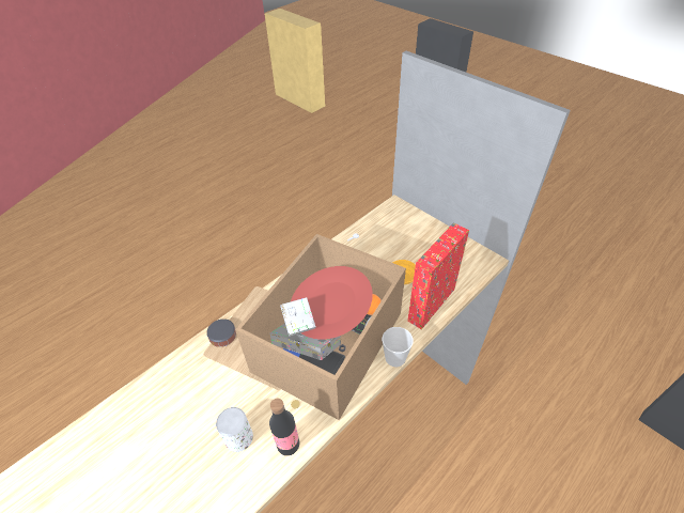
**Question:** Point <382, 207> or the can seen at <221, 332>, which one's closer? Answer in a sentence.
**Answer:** Between the can seen at <221, 332> and point <382, 207>, the one closer to the camera is the can seen at <221, 332>.

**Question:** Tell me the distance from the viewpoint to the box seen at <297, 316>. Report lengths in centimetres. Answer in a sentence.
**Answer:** From where the picture was taken, the box seen at <297, 316> is about 122 cm away.

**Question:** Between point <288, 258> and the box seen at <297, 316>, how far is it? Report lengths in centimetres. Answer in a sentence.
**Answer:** The Euclidean distance from the box seen at <297, 316> to point <288, 258> measures 168 cm.

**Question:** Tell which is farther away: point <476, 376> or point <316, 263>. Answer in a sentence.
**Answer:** Between point <476, 376> and point <316, 263>, the object deeper in the scene is point <476, 376>.

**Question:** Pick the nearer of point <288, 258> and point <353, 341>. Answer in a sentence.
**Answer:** Of point <288, 258> and point <353, 341>, the camera is closer to point <353, 341>.

